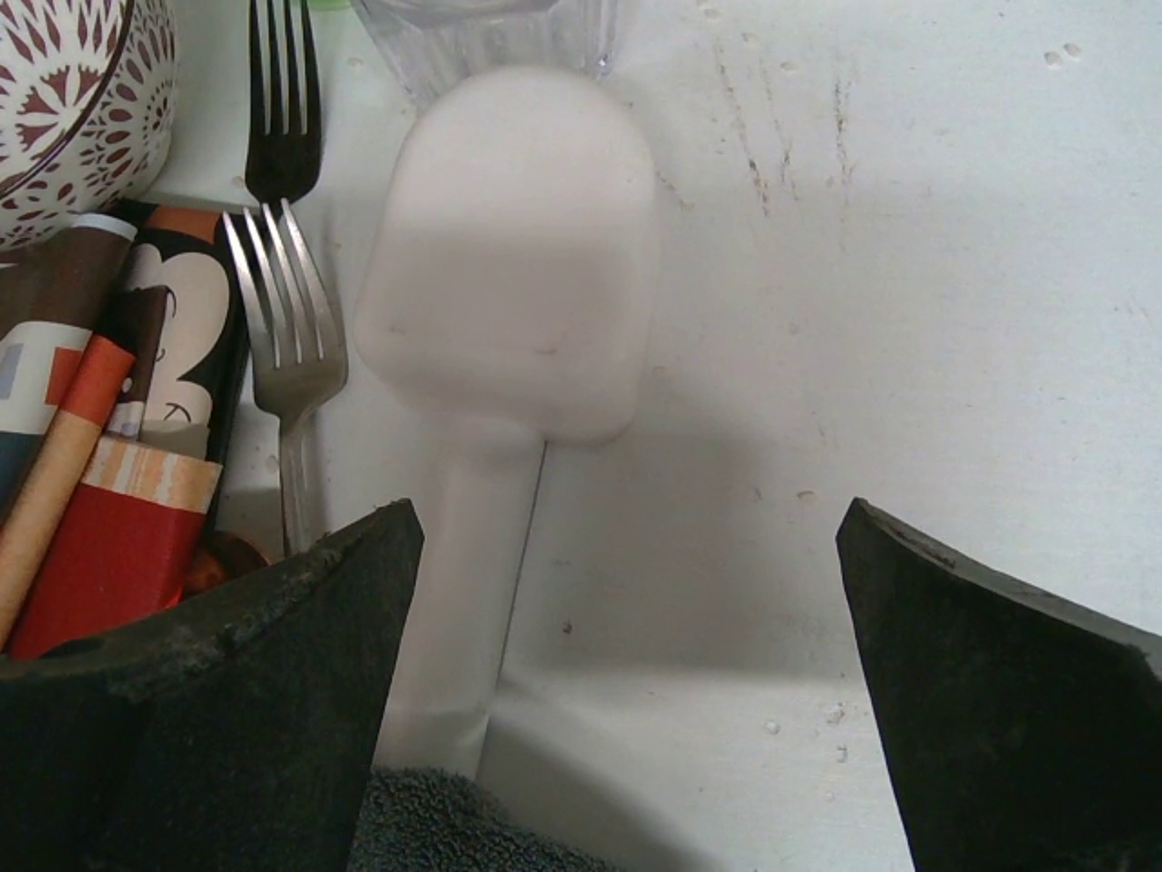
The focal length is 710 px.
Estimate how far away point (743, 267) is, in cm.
19.3
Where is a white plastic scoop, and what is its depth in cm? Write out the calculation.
Pixel: (505, 304)
Edge pixels: (428, 766), (544, 69)
Size in pixels = √((544 - 428)² + (766 - 69)²) = 707 px
Physical size ≈ 16.4 cm
Distance from the camera = focal length · physical size / size in pixels = 710 · 16.4 / 707 = 16.5 cm
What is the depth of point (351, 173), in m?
0.213
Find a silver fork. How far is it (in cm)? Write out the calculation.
Pixel: (296, 327)
Edge pixels: (255, 382), (346, 366)
Size in pixels = √((346 - 255)² + (382 - 366)²) = 92 px
Physical size ≈ 2.5 cm
Distance from the camera = focal length · physical size / size in pixels = 710 · 2.5 / 92 = 19.3 cm
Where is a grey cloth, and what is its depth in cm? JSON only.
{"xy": [425, 818], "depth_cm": 15.4}
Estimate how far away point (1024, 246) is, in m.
0.185
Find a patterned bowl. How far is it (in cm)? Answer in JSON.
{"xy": [115, 86], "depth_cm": 16.2}
